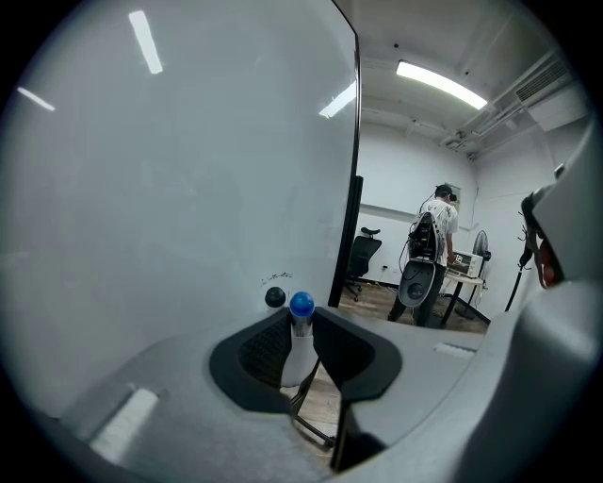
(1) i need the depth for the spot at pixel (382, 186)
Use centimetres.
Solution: ~229.3 cm
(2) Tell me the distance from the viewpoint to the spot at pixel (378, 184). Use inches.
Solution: ~90.9 in
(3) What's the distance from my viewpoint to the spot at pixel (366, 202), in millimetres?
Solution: ~2408 mm
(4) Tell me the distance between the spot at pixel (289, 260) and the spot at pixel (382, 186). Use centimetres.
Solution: ~278.0 cm
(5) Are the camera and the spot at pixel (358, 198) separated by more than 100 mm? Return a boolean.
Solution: true
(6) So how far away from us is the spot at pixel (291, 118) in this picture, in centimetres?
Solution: ~12.9 cm
